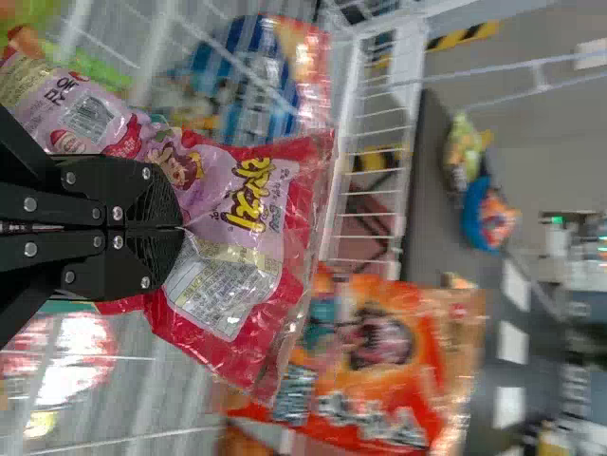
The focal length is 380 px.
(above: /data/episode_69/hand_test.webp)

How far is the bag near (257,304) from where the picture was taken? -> 7.4 in
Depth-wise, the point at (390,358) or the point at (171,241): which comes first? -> The point at (171,241)
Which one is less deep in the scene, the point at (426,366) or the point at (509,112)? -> The point at (426,366)
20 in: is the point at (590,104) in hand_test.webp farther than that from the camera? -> Yes
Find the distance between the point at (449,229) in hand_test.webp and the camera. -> 53.2 in
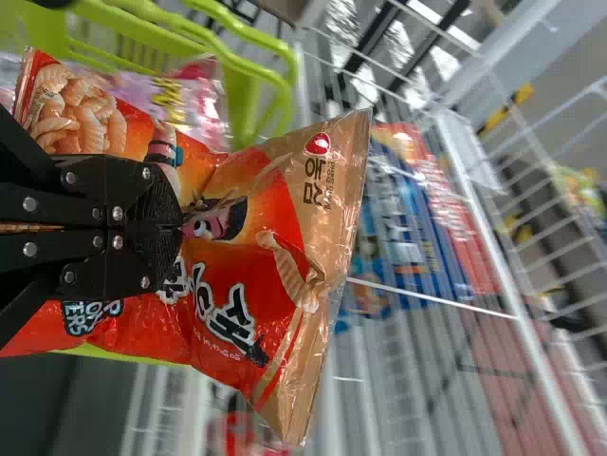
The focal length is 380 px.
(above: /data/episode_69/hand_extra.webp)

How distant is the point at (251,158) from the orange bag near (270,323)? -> 3.8 in
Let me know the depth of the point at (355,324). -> 18.8 in
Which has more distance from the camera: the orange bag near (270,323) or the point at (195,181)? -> The point at (195,181)
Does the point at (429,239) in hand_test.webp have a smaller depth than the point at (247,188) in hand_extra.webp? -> No
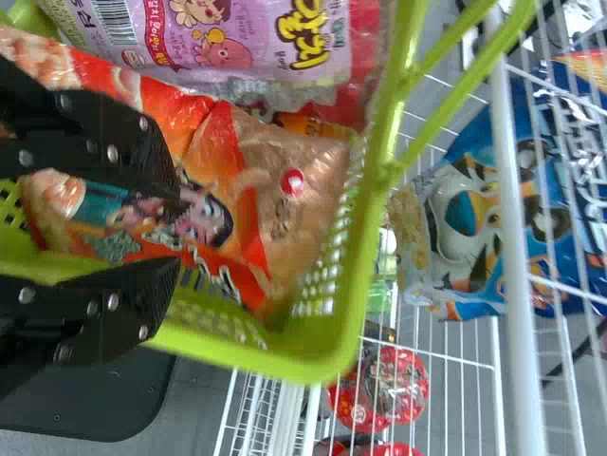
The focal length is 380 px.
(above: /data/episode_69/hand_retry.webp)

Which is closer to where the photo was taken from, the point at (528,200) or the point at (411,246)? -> The point at (528,200)
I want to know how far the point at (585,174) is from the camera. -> 13.5 in
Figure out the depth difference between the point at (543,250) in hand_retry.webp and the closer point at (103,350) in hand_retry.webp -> 8.5 in
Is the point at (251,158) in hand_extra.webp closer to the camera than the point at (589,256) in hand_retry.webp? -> Yes
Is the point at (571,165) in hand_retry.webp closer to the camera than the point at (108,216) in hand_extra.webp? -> No
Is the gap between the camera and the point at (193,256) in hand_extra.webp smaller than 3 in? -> No
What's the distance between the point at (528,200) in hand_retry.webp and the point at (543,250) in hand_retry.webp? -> 2.1 in
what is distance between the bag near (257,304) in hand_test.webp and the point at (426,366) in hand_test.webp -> 7.5 in
